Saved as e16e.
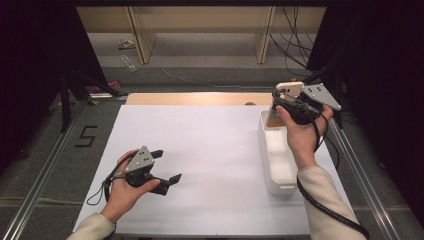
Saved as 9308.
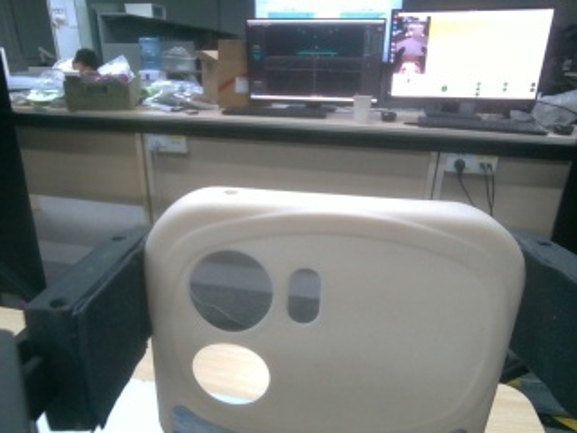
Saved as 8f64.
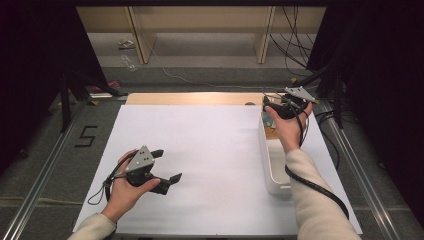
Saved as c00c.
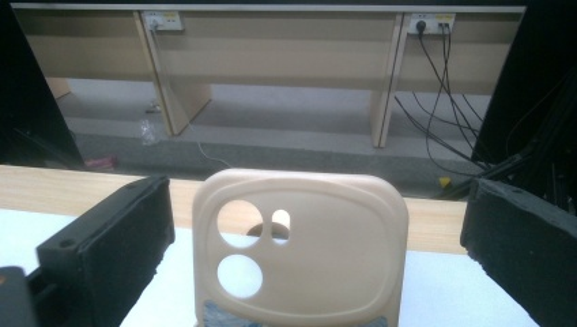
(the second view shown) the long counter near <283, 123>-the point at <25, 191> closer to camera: the long counter near <283, 123>
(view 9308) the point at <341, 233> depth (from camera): 0.079m
